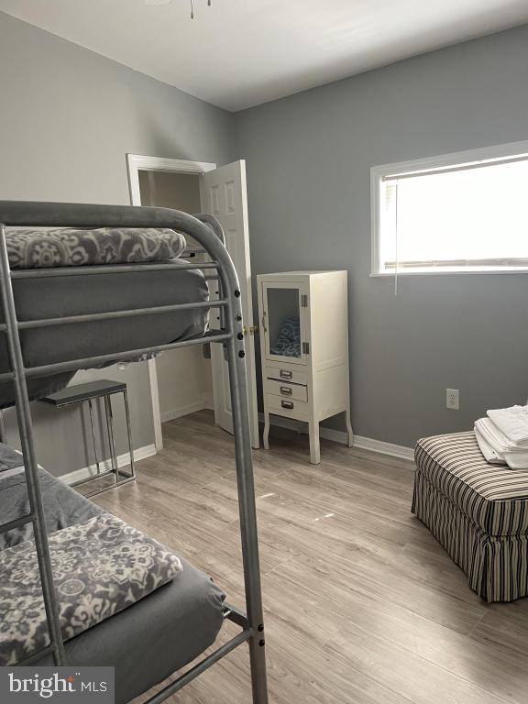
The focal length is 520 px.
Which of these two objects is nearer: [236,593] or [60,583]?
[60,583]

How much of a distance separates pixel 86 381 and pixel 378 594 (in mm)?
2139

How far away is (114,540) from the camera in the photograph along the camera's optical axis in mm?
1298

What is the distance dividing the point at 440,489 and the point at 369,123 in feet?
7.37

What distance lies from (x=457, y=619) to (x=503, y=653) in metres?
0.19

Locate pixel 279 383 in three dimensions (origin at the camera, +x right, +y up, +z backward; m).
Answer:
(0.10, -0.22, -3.53)

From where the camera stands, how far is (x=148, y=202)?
14.4 ft

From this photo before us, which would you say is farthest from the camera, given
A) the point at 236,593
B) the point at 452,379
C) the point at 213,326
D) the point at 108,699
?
the point at 213,326

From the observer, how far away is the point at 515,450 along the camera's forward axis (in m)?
2.11

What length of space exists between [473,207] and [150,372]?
7.61 feet

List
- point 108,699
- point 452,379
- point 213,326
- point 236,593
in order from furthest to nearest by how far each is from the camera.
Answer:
point 213,326
point 452,379
point 236,593
point 108,699

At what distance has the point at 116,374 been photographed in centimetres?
346

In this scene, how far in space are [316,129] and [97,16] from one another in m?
1.50

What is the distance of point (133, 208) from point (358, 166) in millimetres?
2639

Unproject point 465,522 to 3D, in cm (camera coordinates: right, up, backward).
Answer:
(82, -69, -211)

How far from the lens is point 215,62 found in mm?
3152

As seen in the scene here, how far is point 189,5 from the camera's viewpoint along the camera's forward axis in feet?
8.12

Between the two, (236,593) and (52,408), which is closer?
(236,593)

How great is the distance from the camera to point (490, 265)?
2.90 meters

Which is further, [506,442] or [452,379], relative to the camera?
[452,379]

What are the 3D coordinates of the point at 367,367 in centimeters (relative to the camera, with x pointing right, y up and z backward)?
(70, -10, -353)

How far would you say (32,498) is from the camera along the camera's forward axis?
0.86 m

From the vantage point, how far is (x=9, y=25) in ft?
9.02
